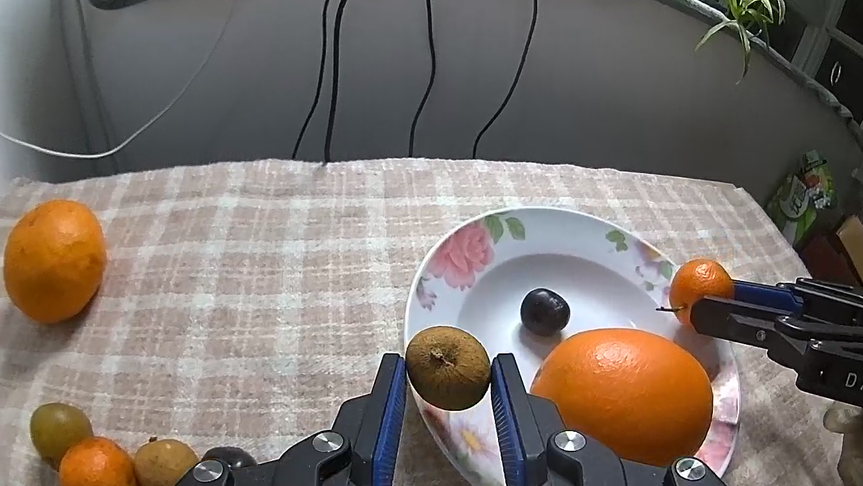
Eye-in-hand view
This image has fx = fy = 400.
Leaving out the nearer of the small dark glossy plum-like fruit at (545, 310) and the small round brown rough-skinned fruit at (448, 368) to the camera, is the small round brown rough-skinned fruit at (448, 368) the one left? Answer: no
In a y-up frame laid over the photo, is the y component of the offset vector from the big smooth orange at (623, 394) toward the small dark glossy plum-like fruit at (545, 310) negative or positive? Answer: positive
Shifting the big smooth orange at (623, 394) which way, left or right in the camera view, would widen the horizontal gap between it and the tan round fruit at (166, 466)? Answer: right
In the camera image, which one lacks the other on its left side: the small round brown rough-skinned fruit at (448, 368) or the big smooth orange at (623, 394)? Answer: the small round brown rough-skinned fruit
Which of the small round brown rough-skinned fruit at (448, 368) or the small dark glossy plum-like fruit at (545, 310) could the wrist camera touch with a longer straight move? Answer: the small dark glossy plum-like fruit
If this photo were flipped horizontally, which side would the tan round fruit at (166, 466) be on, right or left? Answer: right
